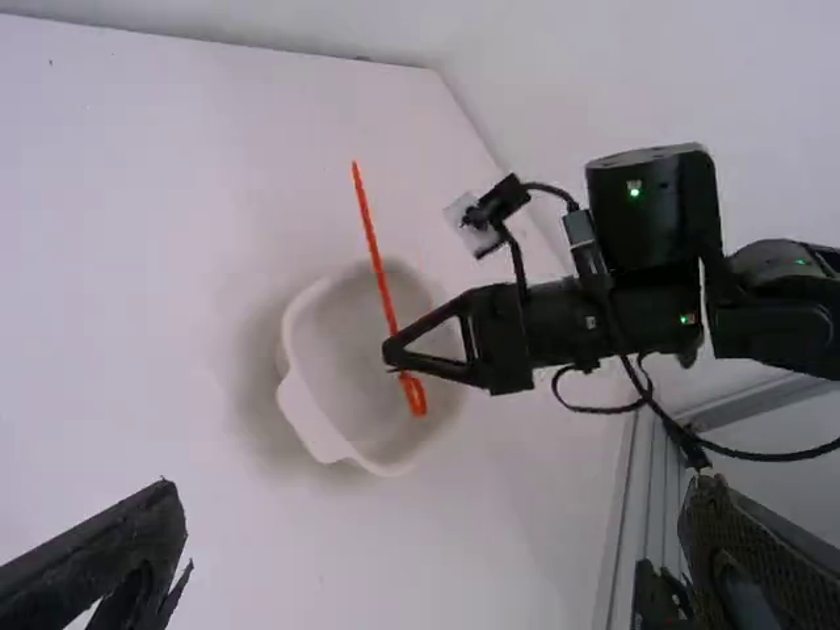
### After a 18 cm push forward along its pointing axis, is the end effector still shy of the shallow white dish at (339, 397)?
yep

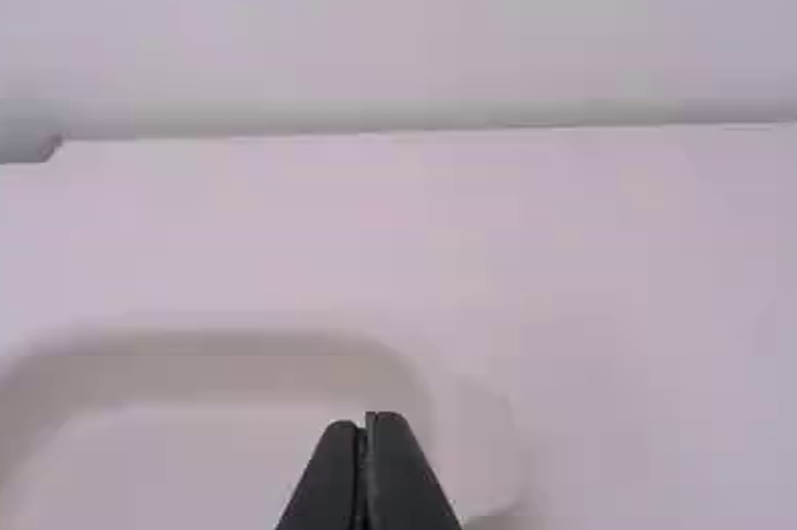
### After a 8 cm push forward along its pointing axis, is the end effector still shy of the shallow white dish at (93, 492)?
yep

